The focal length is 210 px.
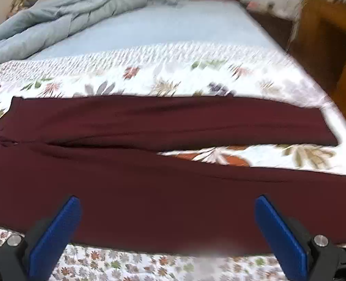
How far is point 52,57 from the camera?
2.520ft

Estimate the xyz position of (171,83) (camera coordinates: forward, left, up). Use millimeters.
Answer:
(517, 4, 142)

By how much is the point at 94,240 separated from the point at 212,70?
505 mm

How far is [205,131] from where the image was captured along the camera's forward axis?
383 mm

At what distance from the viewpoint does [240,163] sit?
1.104 feet

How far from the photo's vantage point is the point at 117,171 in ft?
1.080

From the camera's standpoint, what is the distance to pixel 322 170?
31.3cm

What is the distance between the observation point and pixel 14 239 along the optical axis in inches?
2.40

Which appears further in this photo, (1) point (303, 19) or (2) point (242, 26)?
(1) point (303, 19)

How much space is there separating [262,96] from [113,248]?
431mm

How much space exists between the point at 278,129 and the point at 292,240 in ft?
1.146

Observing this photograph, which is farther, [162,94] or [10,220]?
[162,94]

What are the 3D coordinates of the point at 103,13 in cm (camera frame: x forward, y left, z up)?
(102.8, 40.9, 74.9)

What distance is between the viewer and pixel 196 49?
677 millimetres

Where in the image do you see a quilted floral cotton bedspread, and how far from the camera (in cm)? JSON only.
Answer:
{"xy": [177, 78], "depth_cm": 53.7}

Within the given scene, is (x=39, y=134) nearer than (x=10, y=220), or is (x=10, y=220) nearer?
(x=10, y=220)

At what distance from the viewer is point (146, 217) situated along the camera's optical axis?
276 mm
